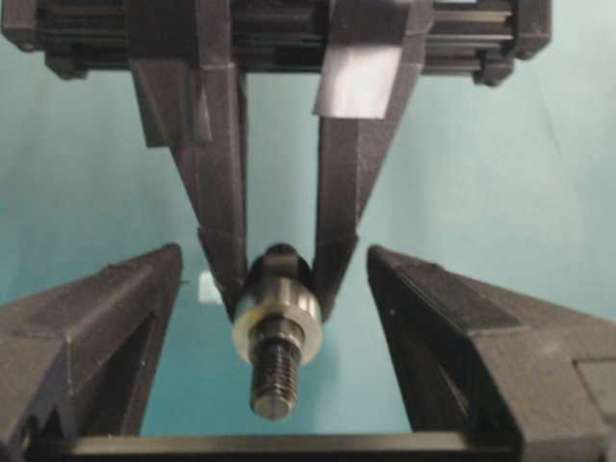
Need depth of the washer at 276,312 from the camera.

Approximately 10.5 cm.

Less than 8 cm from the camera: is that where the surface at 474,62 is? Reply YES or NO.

NO

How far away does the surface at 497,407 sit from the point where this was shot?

It's roughly 6.9 cm from the lens.

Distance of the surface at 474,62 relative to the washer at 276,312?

6.2 cm or so.

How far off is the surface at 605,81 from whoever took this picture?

29.0 cm, roughly.

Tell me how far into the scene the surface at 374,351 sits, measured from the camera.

20.6 cm.

